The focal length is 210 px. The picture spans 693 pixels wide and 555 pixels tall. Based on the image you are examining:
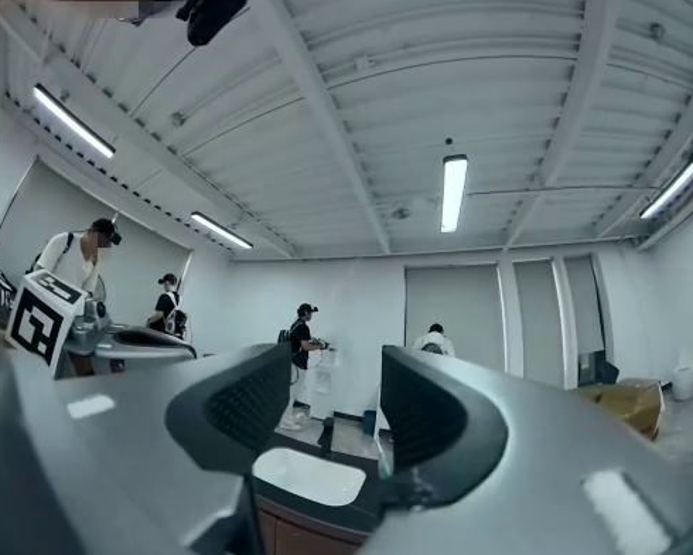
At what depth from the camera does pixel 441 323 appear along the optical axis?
3170 millimetres

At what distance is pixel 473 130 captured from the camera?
1307 millimetres

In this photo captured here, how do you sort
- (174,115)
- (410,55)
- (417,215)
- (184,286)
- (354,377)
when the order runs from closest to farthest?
(410,55) < (174,115) < (417,215) < (354,377) < (184,286)

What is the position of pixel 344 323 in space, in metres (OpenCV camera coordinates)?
(-0.031, 0.757, 3.535)

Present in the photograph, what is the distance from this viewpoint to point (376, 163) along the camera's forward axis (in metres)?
1.81

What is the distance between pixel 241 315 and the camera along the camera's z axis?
13.974ft

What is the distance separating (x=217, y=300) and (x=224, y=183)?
3269mm

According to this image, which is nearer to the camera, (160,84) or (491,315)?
(160,84)

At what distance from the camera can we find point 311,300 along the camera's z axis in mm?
3840

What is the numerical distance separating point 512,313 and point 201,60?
4.36 m

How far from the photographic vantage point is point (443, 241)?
311.0 cm

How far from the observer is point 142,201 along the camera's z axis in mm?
2704

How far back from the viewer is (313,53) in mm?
853

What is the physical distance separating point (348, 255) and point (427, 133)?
2.46m

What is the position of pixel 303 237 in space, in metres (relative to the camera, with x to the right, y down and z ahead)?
(-0.747, -0.690, 3.604)

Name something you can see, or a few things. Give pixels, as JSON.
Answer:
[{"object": "sink", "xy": [306, 479]}]

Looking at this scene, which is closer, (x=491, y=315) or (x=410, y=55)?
(x=410, y=55)

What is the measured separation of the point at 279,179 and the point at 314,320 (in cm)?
242.9
